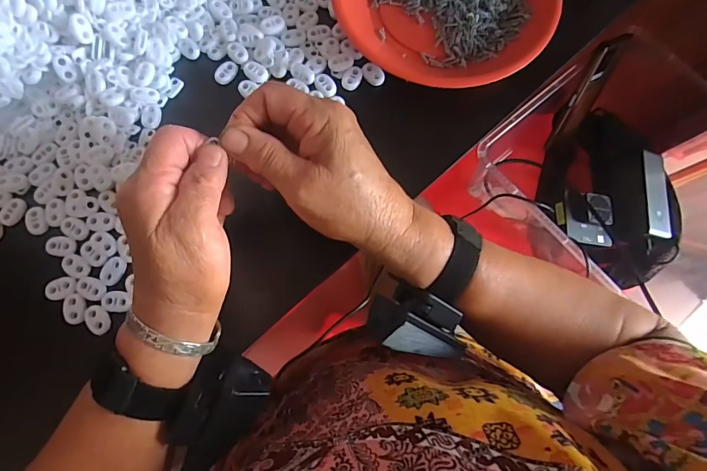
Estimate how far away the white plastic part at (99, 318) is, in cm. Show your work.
Edge pixels: (97, 305), (97, 335)
True span ≈ 2.2 cm
Apparent span = 335 - 305 = 30 px
Focal length ≈ 410 px
Depth = focal length * true span / apparent span = 410 * 2.2 / 30 = 30.1 cm
